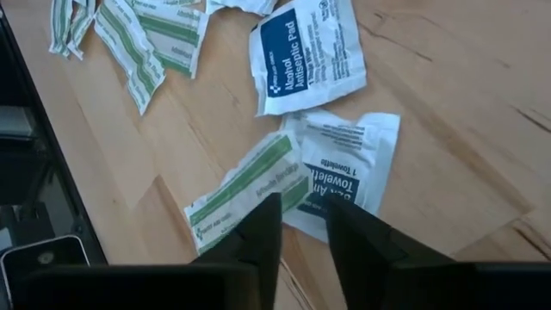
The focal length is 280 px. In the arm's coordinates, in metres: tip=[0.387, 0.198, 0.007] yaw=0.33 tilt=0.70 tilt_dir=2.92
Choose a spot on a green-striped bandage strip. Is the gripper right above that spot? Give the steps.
Green-striped bandage strip: pixel (250, 191)
Going straight down, the gripper lands at: (319, 198)
Offset right in the picture ≈ -0.037 m
Offset up in the picture ≈ 0.000 m
Picture right, in the arm's axes = (cos(yaw), sin(yaw)) = (cos(0.33), sin(0.33)) = (0.946, 0.324)
Picture up, in the arm's axes = (-sin(yaw), cos(yaw)) = (-0.324, 0.946)
Move = offset right × picture right + offset up × picture up = -0.037 × (0.946, 0.324) + 0.000 × (-0.324, 0.946) = (-0.035, -0.012) m
New position = tip + move = (0.387, 0.198) + (-0.035, -0.012) = (0.352, 0.186) m
Distance to move = √((-0.035)² + (-0.012)²) = 0.037 m
Lined up (within 0.02 m)? 0.037 ≥ 0.02, so no
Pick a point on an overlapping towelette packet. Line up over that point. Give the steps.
Overlapping towelette packet: pixel (349, 164)
Going straight down, the gripper lands at: (319, 198)
Offset right in the picture ≈ 0.012 m
Offset up in the picture ≈ 0.015 m
Picture right, in the arm's axes = (cos(yaw), sin(yaw)) = (cos(0.33), sin(0.33)) = (0.946, 0.324)
Picture up, in the arm's axes = (-sin(yaw), cos(yaw)) = (-0.324, 0.946)
Move = offset right × picture right + offset up × picture up = 0.012 × (0.946, 0.324) + 0.015 × (-0.324, 0.946) = (0.006, 0.018) m
New position = tip + move = (0.387, 0.198) + (0.006, 0.018) = (0.393, 0.216) m
Distance to move = √(0.006² + 0.018²) = 0.019 m
Already lined up (within 0.02 m)? 0.019 < 0.02, so yes
